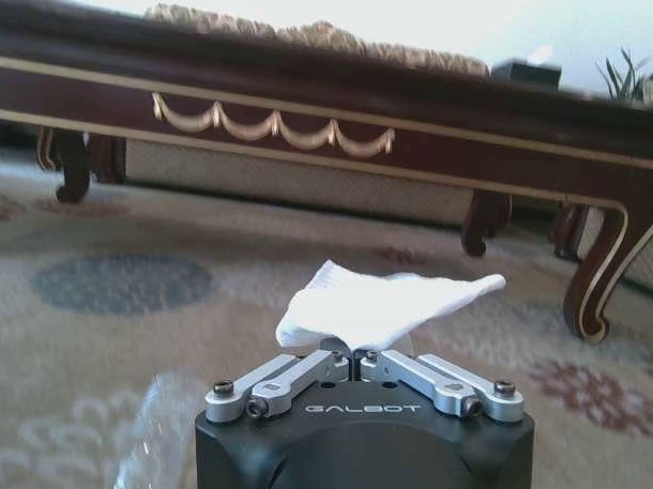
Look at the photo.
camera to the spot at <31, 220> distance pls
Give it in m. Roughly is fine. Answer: 1.22
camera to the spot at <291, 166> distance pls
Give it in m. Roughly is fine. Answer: 1.94
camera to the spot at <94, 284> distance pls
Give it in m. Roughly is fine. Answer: 0.86
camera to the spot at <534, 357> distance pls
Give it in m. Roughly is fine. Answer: 0.82
